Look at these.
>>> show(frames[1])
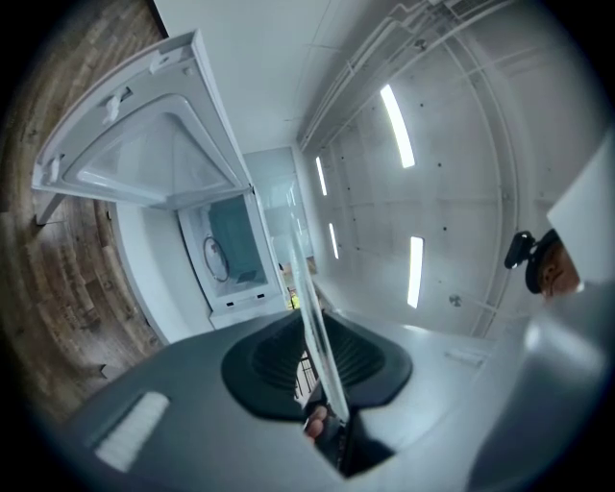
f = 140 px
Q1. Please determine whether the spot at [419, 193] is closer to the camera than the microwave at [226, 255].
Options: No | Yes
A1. No

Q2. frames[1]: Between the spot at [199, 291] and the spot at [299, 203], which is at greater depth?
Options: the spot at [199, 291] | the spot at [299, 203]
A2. the spot at [299, 203]

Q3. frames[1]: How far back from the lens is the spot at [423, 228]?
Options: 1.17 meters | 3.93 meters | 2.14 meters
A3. 2.14 meters

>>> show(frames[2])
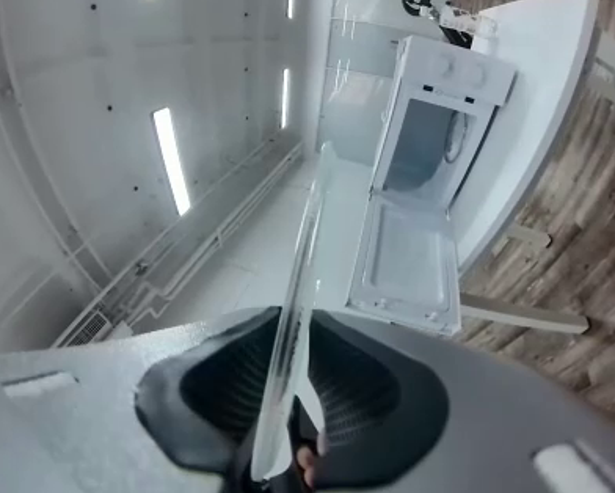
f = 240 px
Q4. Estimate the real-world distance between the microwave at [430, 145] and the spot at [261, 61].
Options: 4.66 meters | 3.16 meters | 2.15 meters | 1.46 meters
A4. 4.66 meters

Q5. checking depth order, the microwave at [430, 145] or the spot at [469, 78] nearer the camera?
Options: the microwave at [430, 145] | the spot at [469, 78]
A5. the spot at [469, 78]

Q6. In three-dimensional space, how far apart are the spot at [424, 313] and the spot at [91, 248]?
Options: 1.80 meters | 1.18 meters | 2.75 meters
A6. 2.75 meters

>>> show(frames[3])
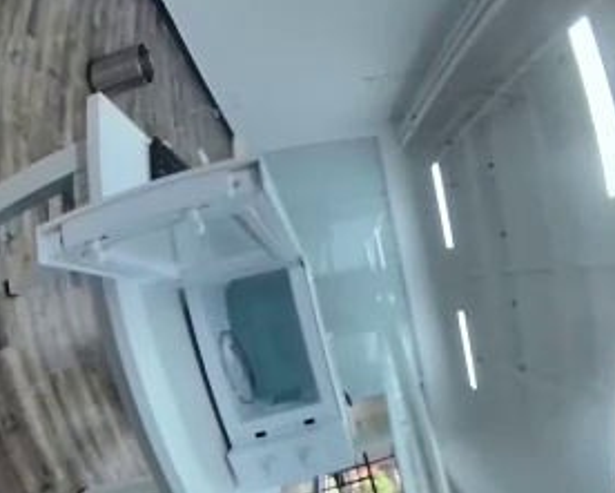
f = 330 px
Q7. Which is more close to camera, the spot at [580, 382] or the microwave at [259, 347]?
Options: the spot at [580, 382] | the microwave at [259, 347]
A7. the microwave at [259, 347]

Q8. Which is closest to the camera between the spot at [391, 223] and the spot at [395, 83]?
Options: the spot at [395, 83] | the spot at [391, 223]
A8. the spot at [395, 83]

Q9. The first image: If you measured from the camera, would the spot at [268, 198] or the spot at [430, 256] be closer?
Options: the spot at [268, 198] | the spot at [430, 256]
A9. the spot at [430, 256]

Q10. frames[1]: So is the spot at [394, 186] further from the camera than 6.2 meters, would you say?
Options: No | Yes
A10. No

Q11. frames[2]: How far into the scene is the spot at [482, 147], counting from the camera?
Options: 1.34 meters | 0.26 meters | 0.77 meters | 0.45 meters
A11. 0.45 meters

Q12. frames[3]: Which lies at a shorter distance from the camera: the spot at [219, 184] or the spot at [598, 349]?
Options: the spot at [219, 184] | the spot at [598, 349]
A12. the spot at [219, 184]

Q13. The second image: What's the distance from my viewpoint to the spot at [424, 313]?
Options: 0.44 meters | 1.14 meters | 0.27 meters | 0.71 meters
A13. 0.44 meters

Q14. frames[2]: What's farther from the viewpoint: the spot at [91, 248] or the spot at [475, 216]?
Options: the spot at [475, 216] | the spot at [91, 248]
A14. the spot at [91, 248]

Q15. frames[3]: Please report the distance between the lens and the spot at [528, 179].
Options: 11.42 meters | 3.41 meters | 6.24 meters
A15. 3.41 meters

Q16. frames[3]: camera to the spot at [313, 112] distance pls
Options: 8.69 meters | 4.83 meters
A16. 4.83 meters

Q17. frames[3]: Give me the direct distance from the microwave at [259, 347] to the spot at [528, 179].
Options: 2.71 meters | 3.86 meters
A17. 3.86 meters

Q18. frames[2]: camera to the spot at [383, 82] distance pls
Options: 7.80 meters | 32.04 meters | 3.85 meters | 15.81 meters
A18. 3.85 meters

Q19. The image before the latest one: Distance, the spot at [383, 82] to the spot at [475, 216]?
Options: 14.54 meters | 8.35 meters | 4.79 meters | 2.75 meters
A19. 4.79 meters

